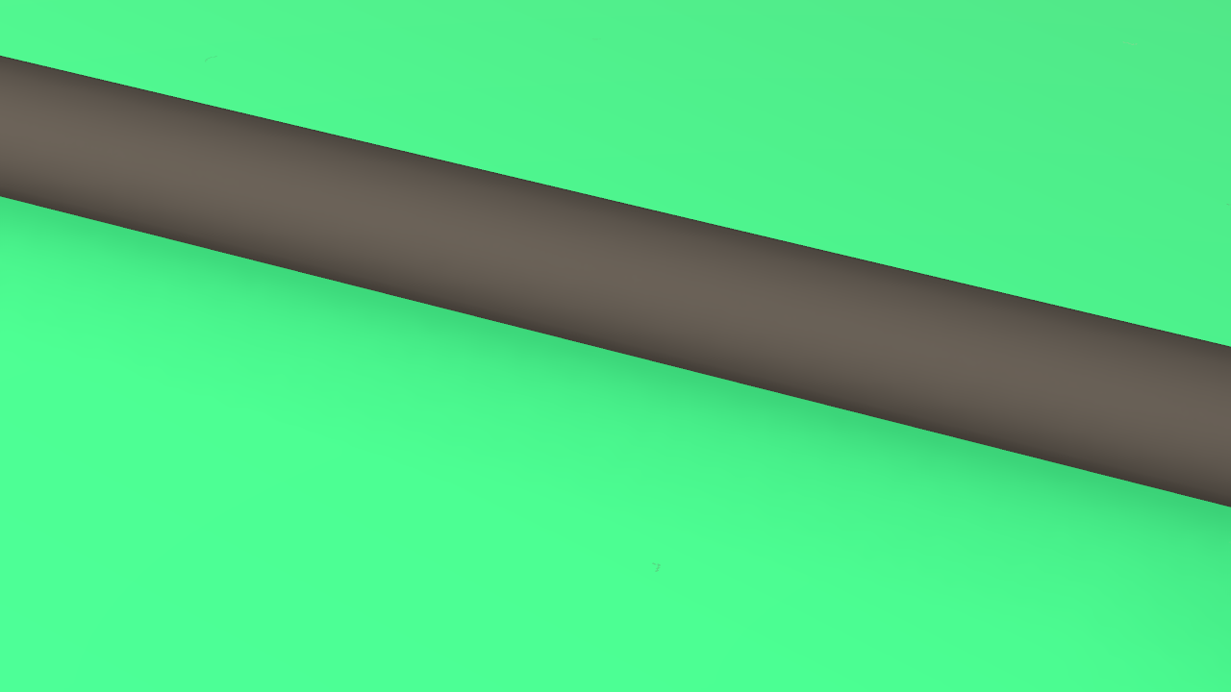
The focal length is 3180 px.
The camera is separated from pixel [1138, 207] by sixty centimetres.
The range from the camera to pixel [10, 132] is fifty-six centimetres.
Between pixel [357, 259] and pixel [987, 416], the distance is eleven centimetres.
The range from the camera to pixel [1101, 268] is fifty-eight centimetres.
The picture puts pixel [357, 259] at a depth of fifty-four centimetres.
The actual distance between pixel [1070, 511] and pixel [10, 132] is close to twenty centimetres.
